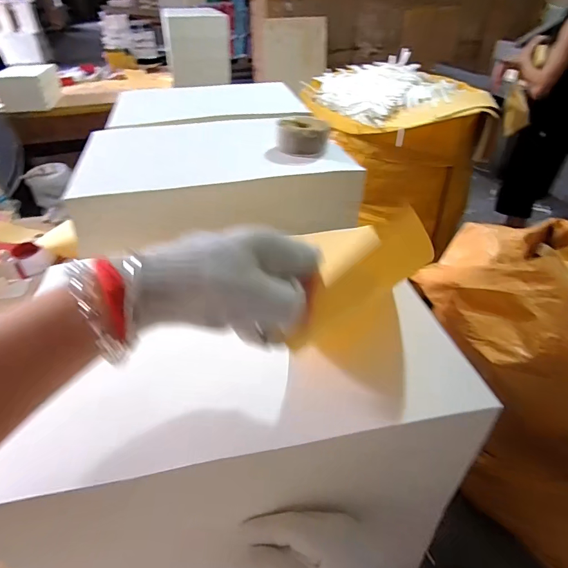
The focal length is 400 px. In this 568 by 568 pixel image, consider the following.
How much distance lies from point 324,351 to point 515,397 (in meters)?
1.13

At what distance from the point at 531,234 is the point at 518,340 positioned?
61.1cm

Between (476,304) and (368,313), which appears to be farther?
(476,304)

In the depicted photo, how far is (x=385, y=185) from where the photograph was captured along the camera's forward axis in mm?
1656

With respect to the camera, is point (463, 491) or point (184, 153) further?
point (463, 491)

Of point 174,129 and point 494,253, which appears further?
point 494,253

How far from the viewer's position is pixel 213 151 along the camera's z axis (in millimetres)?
726

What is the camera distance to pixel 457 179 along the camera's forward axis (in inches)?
72.32

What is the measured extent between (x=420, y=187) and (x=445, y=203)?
0.26 metres

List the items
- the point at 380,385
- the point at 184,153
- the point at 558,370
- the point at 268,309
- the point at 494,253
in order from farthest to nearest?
the point at 494,253 > the point at 558,370 > the point at 184,153 > the point at 380,385 > the point at 268,309

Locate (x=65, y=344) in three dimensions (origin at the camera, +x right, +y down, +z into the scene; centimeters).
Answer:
(-11.2, 3.1, 20.1)

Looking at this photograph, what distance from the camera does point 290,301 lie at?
22.9 centimetres

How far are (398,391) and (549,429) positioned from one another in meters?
1.12

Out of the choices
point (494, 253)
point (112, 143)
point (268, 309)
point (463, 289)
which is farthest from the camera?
point (494, 253)

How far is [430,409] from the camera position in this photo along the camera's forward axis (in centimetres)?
28.4

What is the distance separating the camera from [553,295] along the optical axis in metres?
0.98

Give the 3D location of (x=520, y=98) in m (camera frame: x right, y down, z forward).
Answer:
(1.198, -0.944, 2.007)

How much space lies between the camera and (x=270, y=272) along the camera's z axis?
0.766 feet

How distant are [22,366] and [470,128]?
1870mm

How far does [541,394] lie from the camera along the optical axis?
1118 millimetres

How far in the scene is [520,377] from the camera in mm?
1155

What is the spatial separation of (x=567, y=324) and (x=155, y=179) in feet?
3.33

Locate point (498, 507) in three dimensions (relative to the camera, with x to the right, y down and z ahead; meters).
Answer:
(0.715, 0.745, 1.356)
